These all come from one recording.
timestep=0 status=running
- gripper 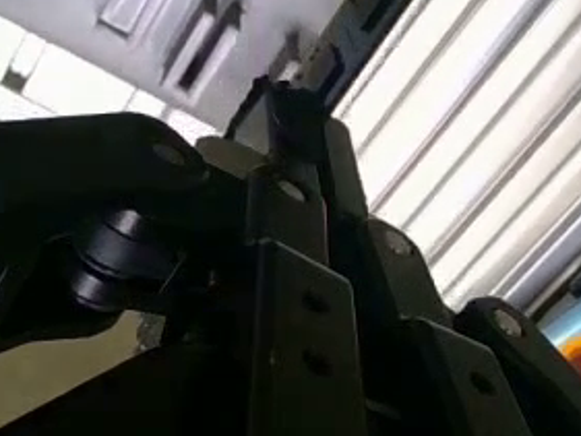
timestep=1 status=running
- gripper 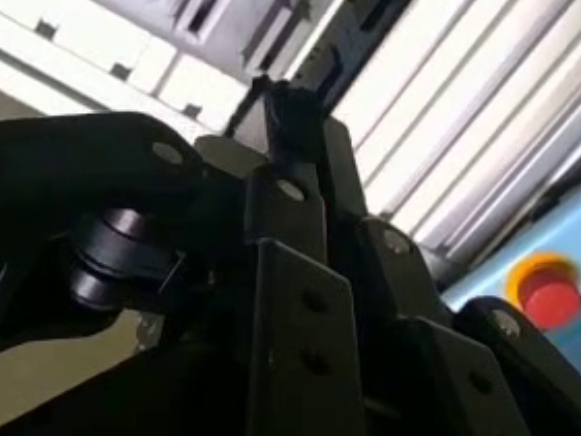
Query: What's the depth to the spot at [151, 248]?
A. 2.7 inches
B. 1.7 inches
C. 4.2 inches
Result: C
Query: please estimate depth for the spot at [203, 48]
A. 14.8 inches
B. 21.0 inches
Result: A
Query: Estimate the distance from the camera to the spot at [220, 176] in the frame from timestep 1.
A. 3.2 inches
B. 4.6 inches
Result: B
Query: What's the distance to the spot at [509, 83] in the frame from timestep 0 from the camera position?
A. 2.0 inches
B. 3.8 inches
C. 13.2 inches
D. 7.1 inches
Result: C
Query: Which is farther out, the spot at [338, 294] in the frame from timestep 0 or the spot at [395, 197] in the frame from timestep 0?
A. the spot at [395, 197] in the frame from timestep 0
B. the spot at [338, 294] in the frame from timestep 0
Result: A
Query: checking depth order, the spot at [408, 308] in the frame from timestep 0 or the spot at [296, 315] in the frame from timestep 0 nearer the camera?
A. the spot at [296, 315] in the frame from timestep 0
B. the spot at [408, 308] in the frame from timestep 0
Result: A
